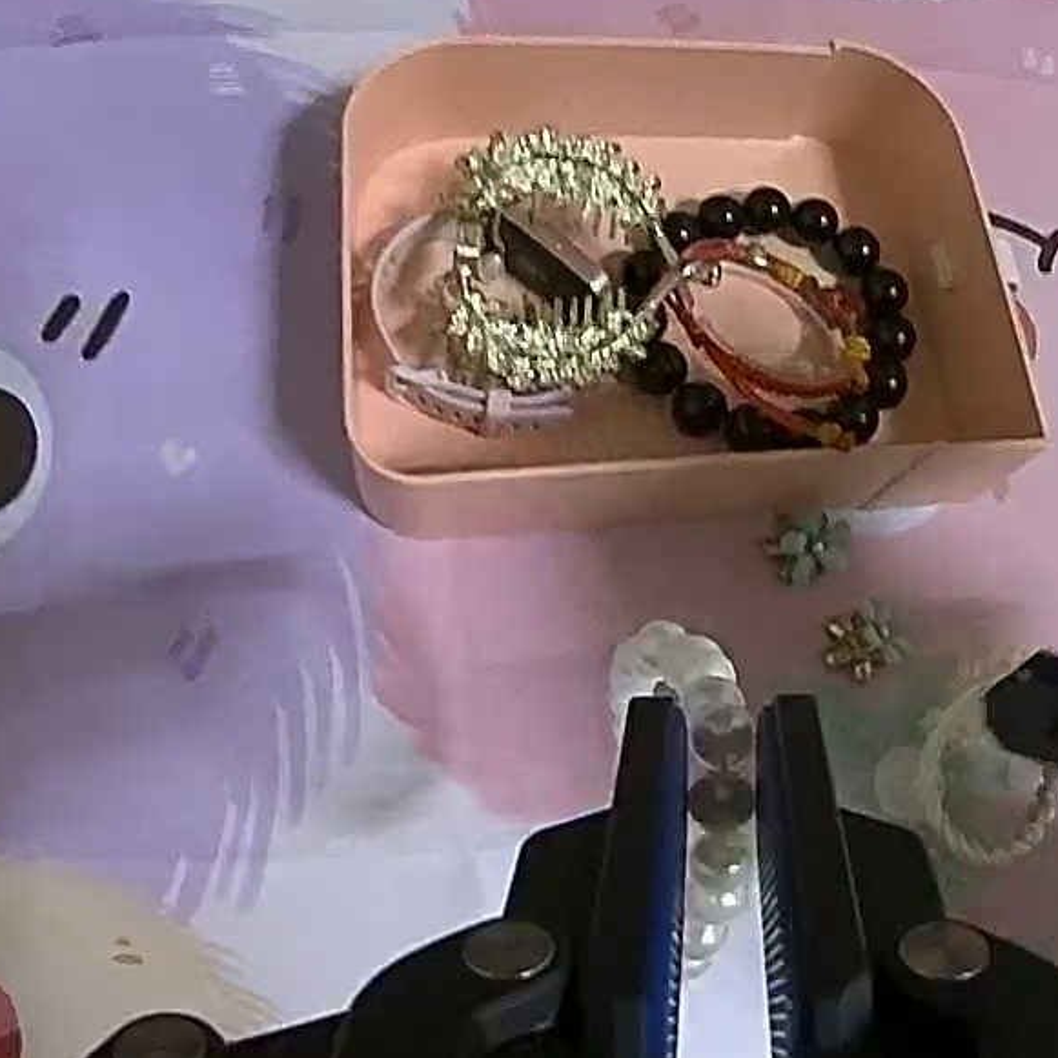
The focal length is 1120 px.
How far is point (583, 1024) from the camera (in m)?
0.076
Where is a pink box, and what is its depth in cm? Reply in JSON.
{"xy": [842, 124], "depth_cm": 35.3}
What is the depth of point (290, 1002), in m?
0.236
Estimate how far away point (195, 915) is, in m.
0.237
